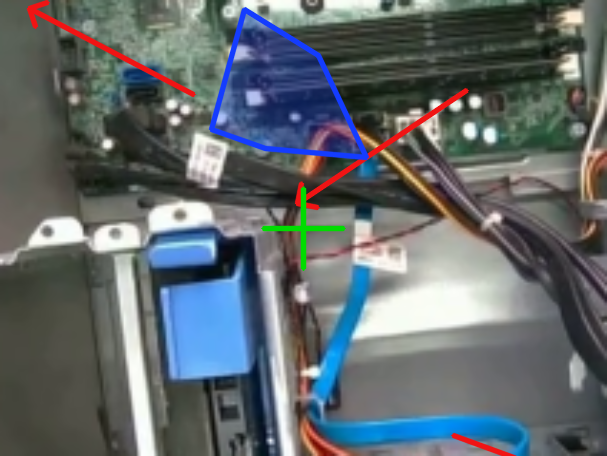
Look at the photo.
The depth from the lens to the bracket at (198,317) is 19cm.
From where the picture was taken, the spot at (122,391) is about 34cm away.
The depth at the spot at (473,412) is 34cm.
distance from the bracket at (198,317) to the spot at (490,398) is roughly 21cm
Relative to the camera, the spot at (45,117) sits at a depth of 29cm.
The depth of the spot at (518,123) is 32cm.
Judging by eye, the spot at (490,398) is 34cm from the camera.
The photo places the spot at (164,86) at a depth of 32cm.
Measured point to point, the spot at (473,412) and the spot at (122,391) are 18cm apart.
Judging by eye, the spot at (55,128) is 31cm from the camera.
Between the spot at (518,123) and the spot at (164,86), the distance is 17cm.
